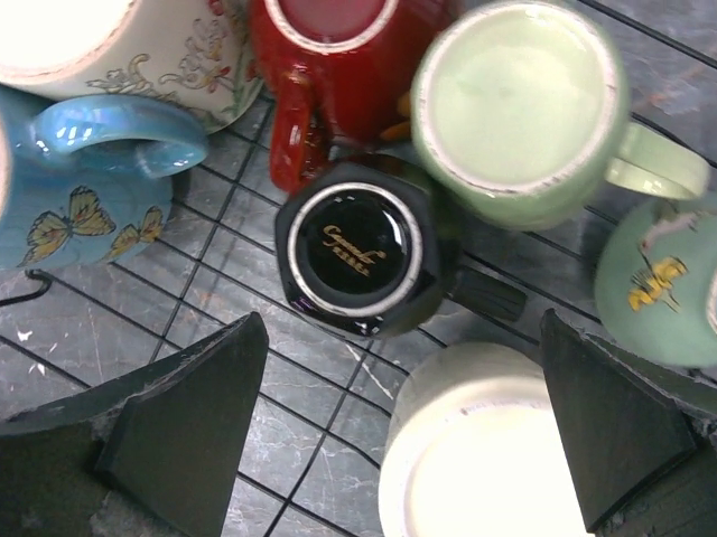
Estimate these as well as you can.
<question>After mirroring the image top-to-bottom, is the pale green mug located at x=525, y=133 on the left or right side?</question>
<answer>Right.</answer>
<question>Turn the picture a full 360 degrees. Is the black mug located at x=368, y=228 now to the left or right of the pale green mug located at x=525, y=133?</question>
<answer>Left.</answer>
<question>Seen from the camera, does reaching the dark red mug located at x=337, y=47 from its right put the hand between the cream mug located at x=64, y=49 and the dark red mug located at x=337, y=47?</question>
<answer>No.</answer>
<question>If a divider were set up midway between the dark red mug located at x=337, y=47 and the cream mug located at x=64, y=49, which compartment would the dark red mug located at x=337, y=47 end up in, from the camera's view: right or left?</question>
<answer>Right.</answer>
